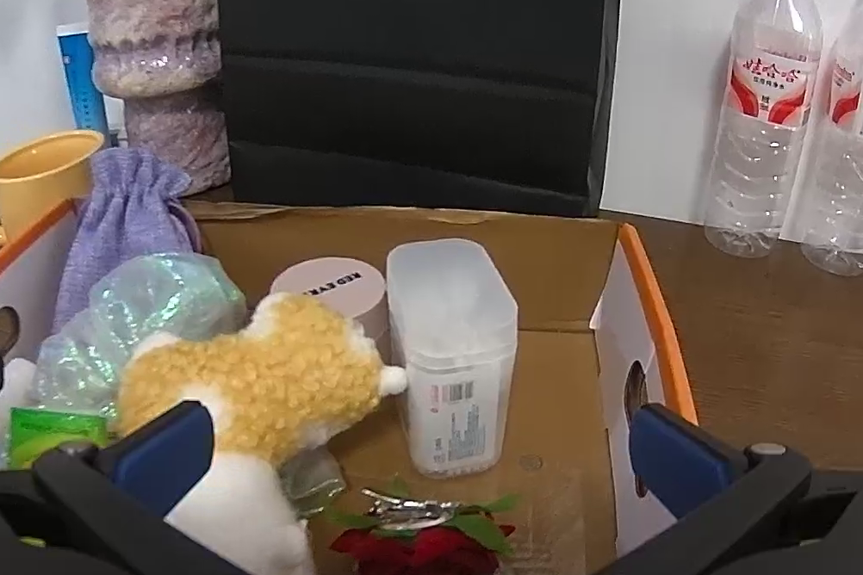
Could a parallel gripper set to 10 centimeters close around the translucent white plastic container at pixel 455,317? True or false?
True.
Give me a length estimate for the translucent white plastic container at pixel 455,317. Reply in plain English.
The actual length of the translucent white plastic container at pixel 455,317 is close to 9.9 centimeters.
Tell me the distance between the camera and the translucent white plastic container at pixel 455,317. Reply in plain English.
From where the picture was taken, the translucent white plastic container at pixel 455,317 is about 23.7 centimeters away.
